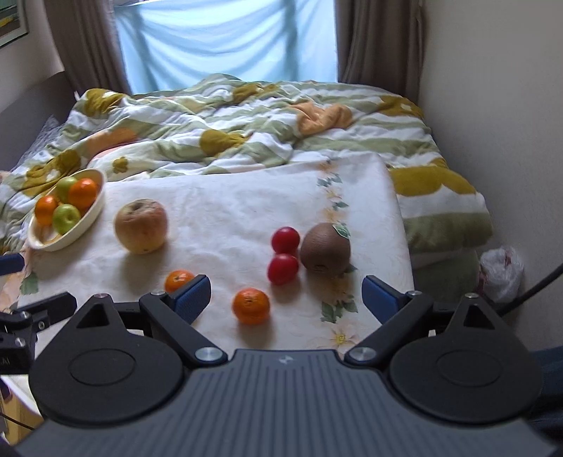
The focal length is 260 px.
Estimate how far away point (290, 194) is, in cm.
35.2
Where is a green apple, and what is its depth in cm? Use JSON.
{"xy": [67, 214], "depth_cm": 29.6}
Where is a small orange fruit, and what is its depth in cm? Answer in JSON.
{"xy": [251, 303], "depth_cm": 22.0}
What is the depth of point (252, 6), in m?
1.051
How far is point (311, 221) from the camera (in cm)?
31.5
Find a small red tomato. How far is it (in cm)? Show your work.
Pixel: (284, 265)
Opposite edges: (276, 285), (289, 254)
Size in the image = sqrt((289 - 276)^2 + (285 - 254)^2) = 34 px
True size ≈ 3.3 cm
Depth = focal length * true size / size in the image = 260 * 3.3 / 34 = 25.2 cm
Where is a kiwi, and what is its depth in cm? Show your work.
Pixel: (325, 251)
Opposite edges: (320, 273), (332, 224)
Size in the image = sqrt((332 - 320)^2 + (273 - 224)^2) = 50 px
True size ≈ 5.1 cm
Depth = focal length * true size / size in the image = 260 * 5.1 / 50 = 26.5 cm
